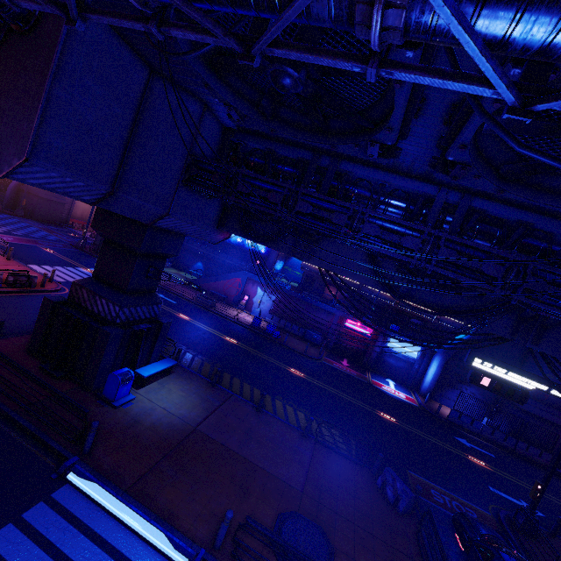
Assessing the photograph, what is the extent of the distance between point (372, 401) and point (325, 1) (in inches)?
981

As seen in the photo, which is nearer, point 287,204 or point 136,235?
point 287,204

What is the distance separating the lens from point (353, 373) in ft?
92.3

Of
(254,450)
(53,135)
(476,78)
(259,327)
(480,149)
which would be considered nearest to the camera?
(476,78)

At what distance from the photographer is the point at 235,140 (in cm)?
1278

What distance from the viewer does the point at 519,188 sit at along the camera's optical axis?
660cm

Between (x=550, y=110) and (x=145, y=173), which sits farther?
(x=145, y=173)

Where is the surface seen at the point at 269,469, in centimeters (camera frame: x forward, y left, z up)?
(1131, 44, -762)

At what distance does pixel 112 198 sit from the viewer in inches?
419

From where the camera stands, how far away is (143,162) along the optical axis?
419 inches

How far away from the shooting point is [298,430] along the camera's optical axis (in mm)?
14664

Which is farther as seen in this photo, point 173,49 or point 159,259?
point 159,259

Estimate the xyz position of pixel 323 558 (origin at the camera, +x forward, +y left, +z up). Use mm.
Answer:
(8492, -1314, -8426)

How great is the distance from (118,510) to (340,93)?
12250 mm

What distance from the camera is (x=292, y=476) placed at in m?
11.4

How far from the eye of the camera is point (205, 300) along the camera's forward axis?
3081 cm

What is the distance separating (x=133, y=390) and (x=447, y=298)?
48.3 feet

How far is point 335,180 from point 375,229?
4.25 m

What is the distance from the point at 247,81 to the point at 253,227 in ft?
25.5

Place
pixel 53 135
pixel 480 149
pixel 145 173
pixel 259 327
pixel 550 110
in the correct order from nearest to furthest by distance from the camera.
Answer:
1. pixel 550 110
2. pixel 480 149
3. pixel 53 135
4. pixel 145 173
5. pixel 259 327

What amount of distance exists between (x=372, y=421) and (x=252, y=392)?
8.90 meters

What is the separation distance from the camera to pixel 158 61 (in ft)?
30.5

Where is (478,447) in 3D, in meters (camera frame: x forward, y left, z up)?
(21.89, -15.43, -13.03)
